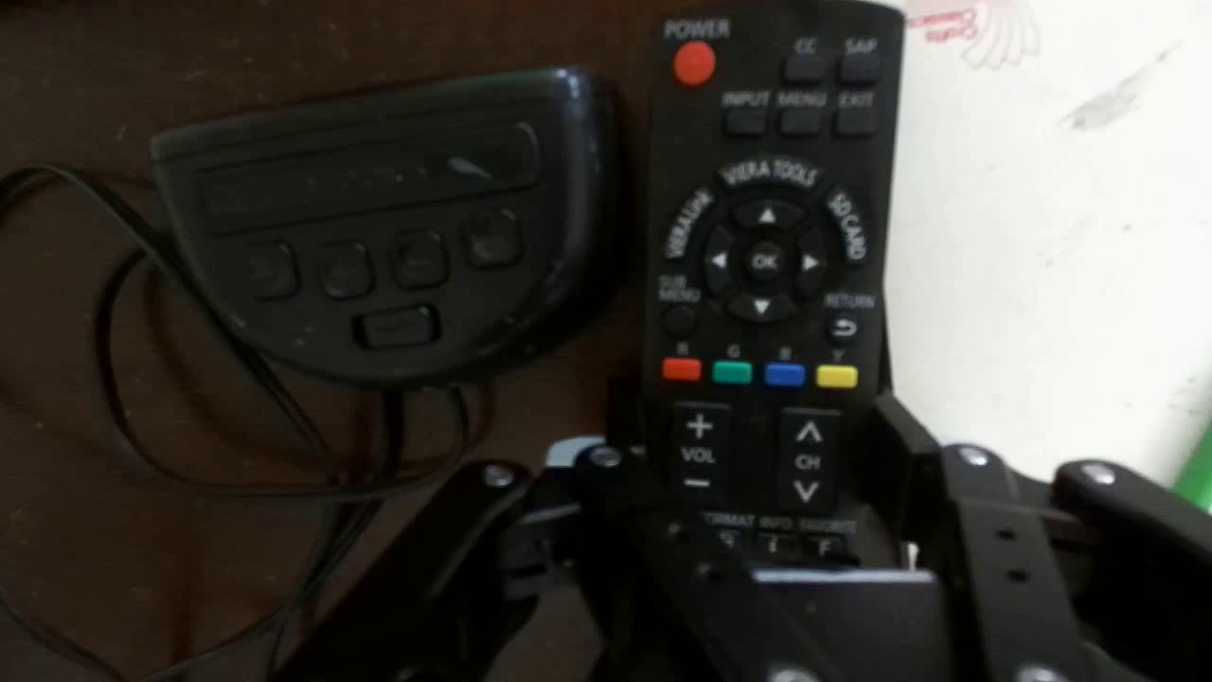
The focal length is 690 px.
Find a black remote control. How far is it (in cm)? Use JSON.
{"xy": [776, 86], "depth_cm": 13.5}
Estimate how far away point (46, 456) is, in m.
0.199
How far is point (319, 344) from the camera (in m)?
0.140
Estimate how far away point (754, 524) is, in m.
0.146
